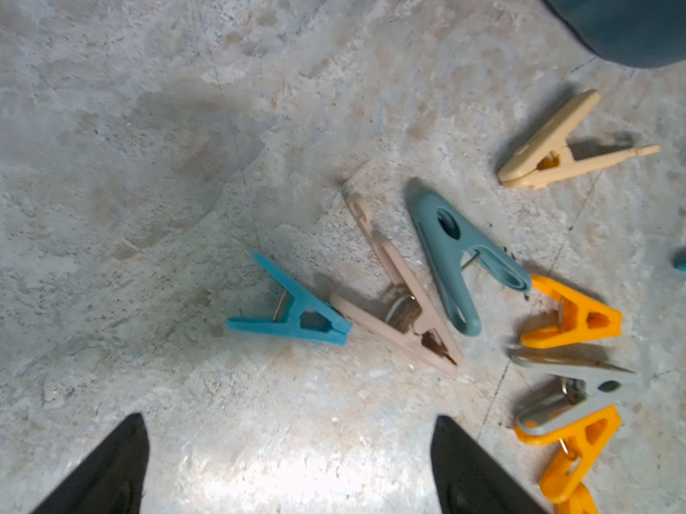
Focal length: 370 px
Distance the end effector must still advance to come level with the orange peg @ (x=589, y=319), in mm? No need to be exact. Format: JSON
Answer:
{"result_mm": 70}
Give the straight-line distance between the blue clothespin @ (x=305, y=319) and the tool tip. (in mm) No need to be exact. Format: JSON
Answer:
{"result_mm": 56}
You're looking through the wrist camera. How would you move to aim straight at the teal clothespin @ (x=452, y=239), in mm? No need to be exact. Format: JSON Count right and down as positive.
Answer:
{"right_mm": 65, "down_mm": -12}
